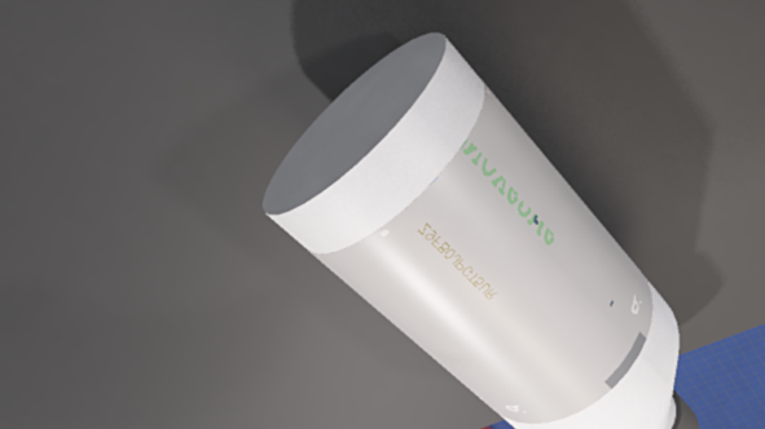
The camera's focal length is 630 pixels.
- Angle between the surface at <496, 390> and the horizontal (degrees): 24 degrees
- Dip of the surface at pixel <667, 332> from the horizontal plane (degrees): 72 degrees
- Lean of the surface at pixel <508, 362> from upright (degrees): 88 degrees
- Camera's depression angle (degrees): 54 degrees
